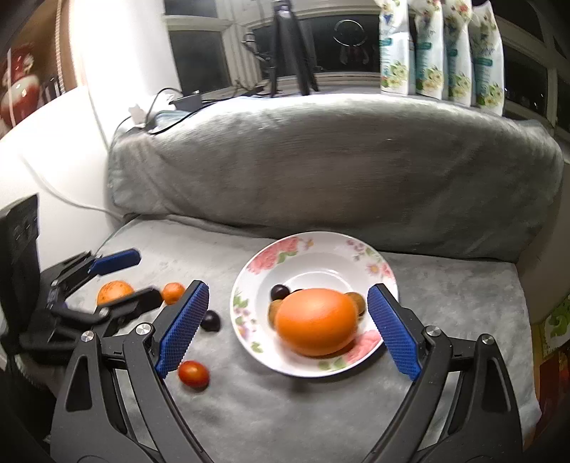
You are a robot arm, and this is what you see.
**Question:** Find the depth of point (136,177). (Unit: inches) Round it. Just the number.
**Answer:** 16

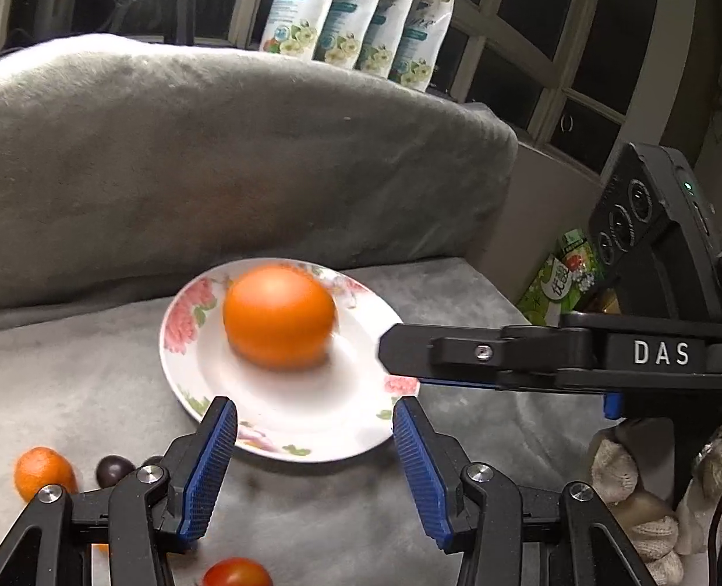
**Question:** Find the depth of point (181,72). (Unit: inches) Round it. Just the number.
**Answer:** 7

